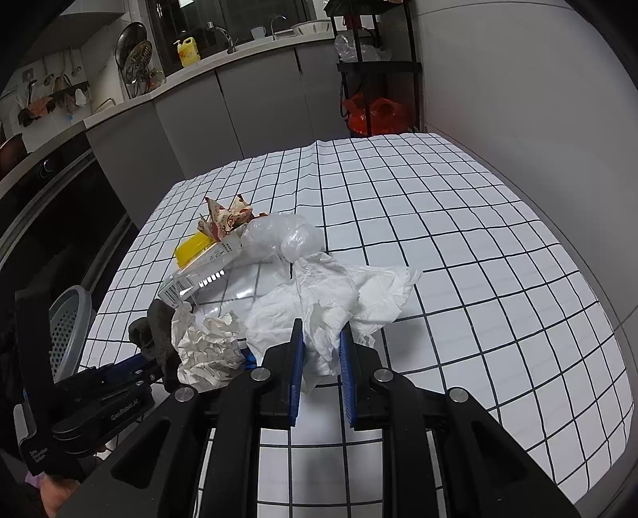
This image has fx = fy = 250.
Compared with 6 centimeters, is the plastic bag at (286, 236) narrower? Yes or no?
yes
With respect to the picture, does the white tissue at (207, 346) head down or up to reach the plastic bag at (286, 236)?
up
would the plastic bag at (286, 236) travel farther from the camera or closer to it on its way to the white tissue?
closer
